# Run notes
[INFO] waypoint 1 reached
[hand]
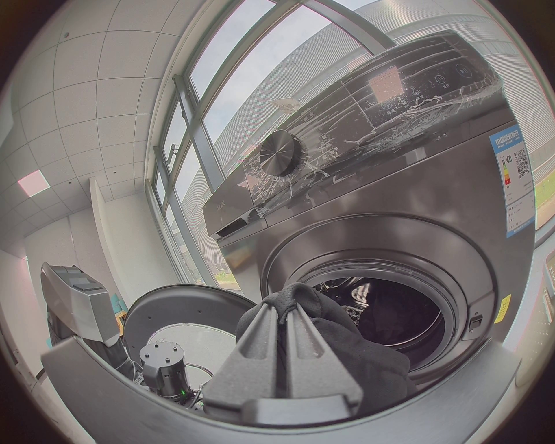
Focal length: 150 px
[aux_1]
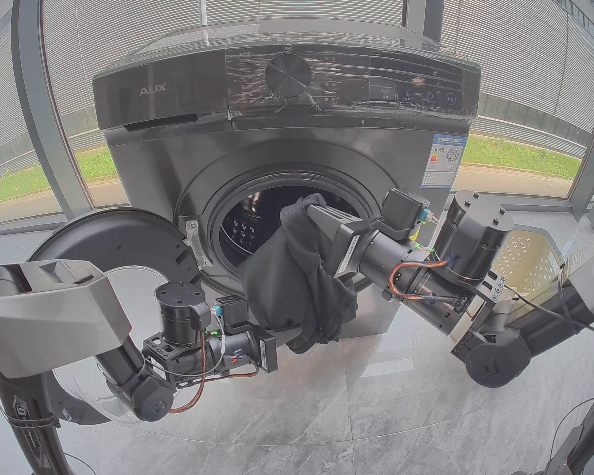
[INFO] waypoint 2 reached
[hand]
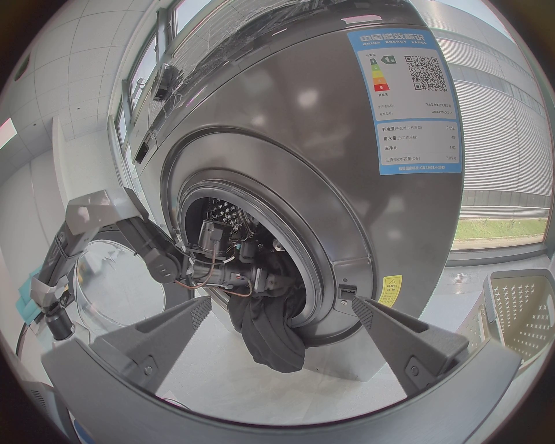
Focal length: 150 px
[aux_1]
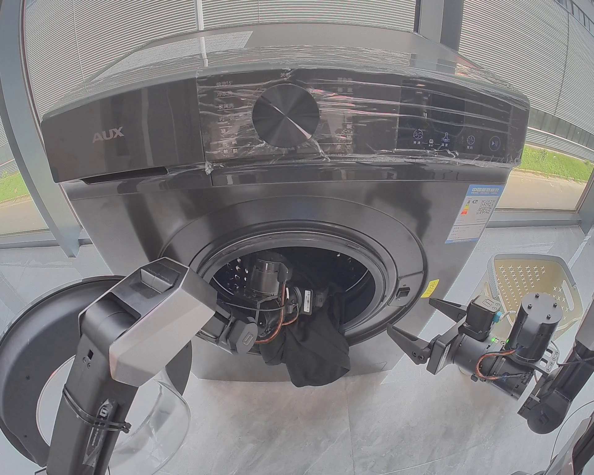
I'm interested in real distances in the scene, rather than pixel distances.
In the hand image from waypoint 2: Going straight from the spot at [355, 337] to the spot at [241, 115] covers 327 millimetres.
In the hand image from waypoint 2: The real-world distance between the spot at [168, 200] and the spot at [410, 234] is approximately 388 millimetres.
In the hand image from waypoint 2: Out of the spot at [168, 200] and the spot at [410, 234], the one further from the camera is the spot at [168, 200].
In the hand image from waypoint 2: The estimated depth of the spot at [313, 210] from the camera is 137 millimetres.
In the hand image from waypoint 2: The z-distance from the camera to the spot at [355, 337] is 184 millimetres.
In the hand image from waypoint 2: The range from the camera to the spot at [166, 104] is 143 millimetres.
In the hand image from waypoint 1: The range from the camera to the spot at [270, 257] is 266 millimetres.
